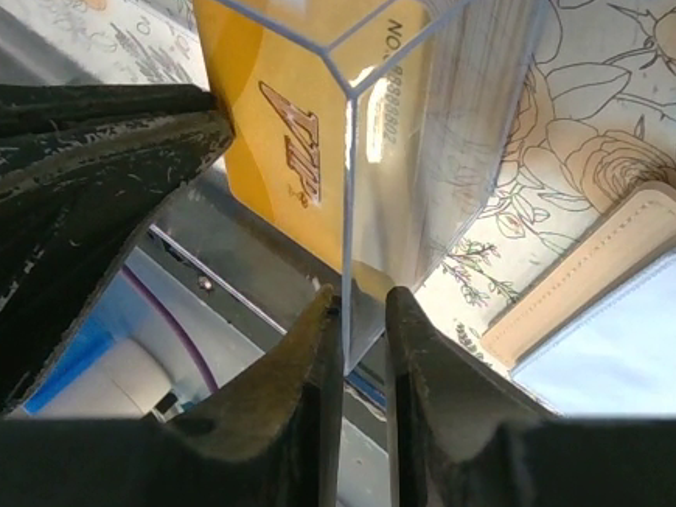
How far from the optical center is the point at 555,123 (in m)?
0.147

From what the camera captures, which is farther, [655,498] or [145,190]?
[145,190]

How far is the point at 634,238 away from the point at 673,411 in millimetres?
57

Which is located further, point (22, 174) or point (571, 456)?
point (22, 174)

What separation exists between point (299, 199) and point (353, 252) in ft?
0.074

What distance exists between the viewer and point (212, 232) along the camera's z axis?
34.1 centimetres

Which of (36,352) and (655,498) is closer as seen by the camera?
(655,498)

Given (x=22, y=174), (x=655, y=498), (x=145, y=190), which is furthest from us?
(x=145, y=190)

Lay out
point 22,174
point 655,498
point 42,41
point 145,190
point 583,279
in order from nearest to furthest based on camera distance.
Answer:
point 655,498 → point 22,174 → point 145,190 → point 583,279 → point 42,41

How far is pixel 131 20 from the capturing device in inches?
9.86

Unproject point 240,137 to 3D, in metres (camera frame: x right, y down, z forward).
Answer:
(-0.022, -0.026, 0.153)

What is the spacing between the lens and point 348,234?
13.6cm

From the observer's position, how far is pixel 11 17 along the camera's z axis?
0.344 meters

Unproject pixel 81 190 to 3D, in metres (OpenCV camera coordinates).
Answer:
(-0.049, -0.012, 0.131)

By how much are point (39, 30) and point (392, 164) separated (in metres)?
0.264

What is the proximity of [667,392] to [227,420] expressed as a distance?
0.135m

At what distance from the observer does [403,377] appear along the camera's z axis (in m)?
0.095

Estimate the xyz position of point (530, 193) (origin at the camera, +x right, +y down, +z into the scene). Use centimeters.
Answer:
(4.9, -1.5, 16.8)

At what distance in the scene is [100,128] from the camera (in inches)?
5.14

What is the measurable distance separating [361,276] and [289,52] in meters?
0.051

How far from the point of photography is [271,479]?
49mm

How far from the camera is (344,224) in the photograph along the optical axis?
0.136 metres

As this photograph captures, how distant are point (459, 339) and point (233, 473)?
0.208 meters
